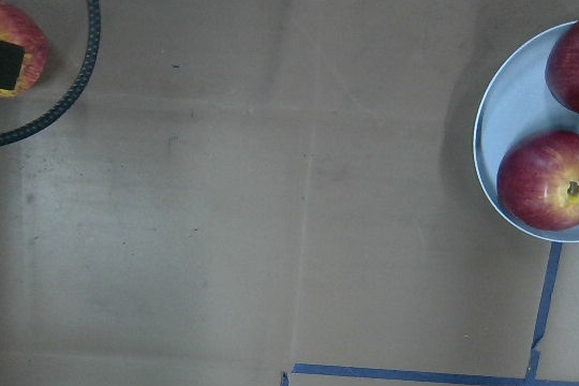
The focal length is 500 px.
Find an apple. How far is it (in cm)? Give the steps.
Location: (554, 181)
Endpoints: (555, 130), (555, 229)
Size in pixels = 229 − 130 = 99 px
Actual size ≈ 7.7 cm
Distance from the camera = focal length × actual size / size in pixels = 500 × 7.7 / 99 = 38.9 cm
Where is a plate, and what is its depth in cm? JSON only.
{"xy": [518, 106], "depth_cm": 42.2}
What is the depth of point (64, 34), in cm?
41.2
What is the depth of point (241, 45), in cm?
41.5
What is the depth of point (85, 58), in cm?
41.4
